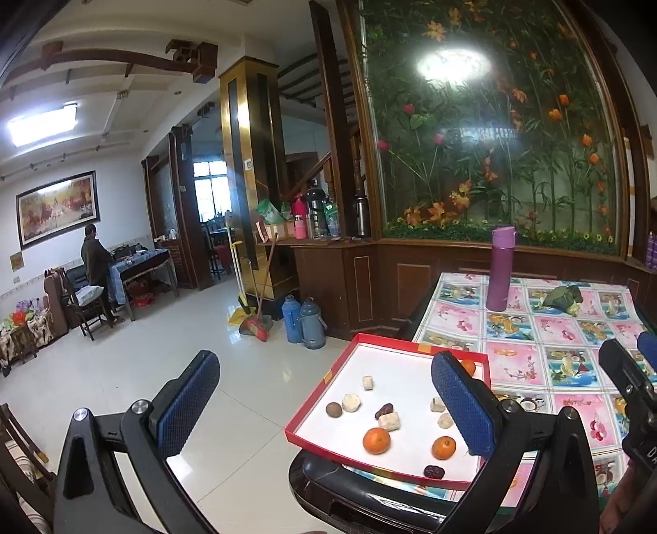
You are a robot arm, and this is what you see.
(1) Tell me how far into the scene pixel 318,360 sits, measured from the camera.
Solution: Depth: 1.72 m.
(2) Which is further off, pixel 398,471 or pixel 207,331?
Solution: Pixel 207,331, by depth.
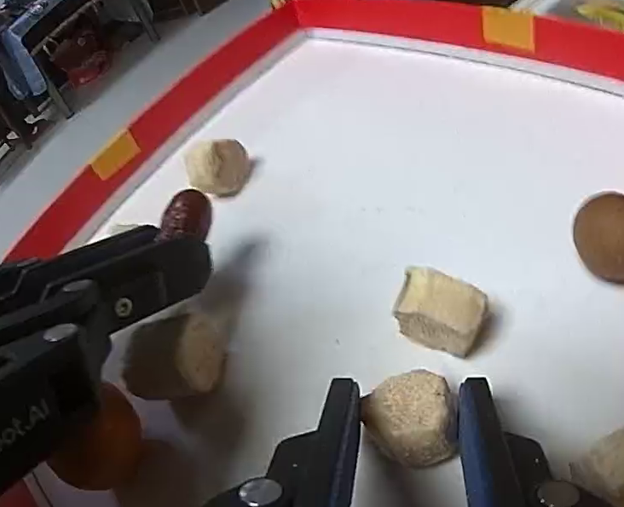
(3) Tell me how far into the scene pixel 439,450 sits, measured from the camera.
Solution: Depth: 0.11 m.
(4) Which is further off, pixel 28,198 or pixel 121,5?
Solution: Pixel 121,5, by depth.
